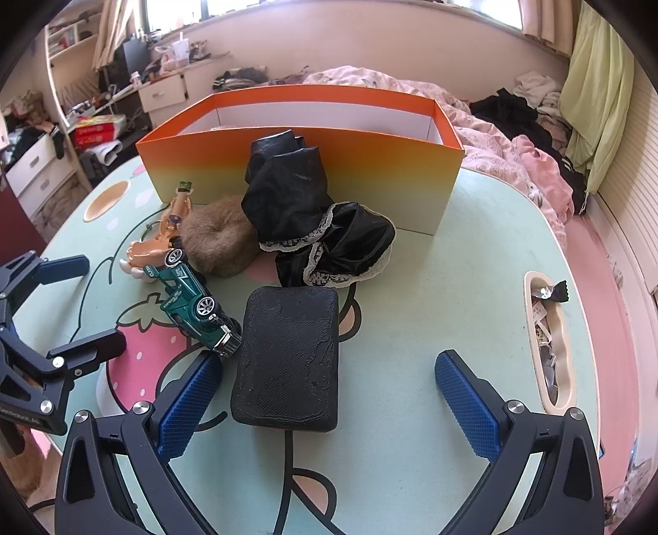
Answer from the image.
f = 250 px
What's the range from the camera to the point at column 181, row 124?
7.2 in
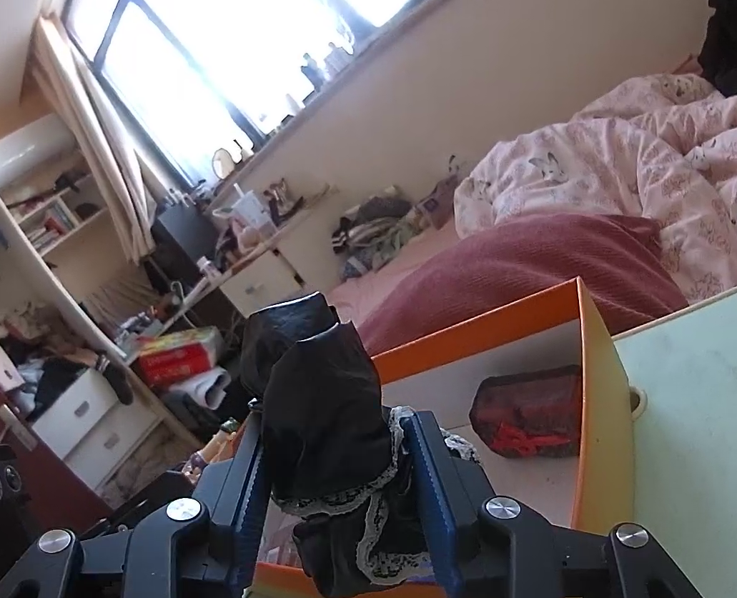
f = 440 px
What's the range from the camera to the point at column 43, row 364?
59.7 in
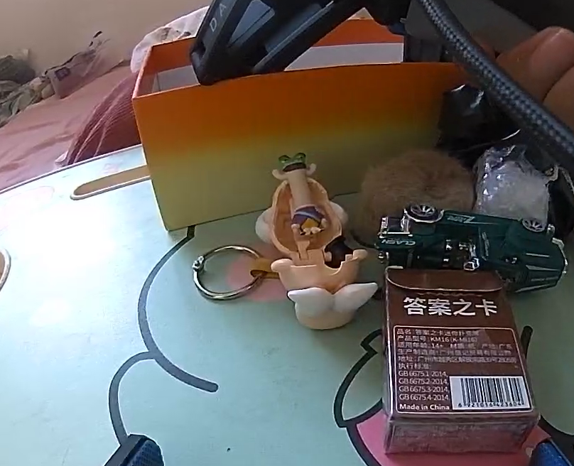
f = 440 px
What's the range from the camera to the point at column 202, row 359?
5.4 in
